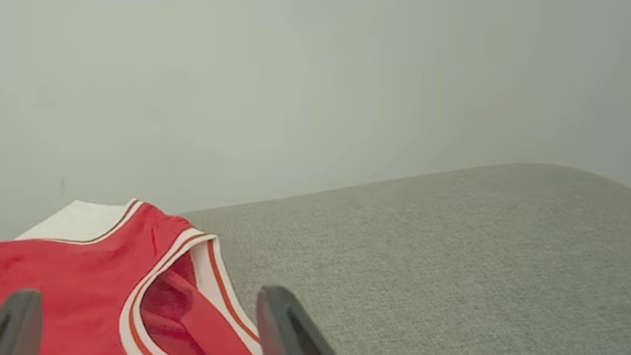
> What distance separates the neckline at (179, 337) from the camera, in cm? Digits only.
26.6
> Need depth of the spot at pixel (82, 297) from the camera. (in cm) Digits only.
28.4
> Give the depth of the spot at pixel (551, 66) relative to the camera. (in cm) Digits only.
67.9
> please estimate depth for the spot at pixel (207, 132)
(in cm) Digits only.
61.3
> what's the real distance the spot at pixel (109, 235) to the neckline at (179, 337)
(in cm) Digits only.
11.4
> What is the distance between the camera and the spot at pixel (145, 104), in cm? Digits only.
59.0
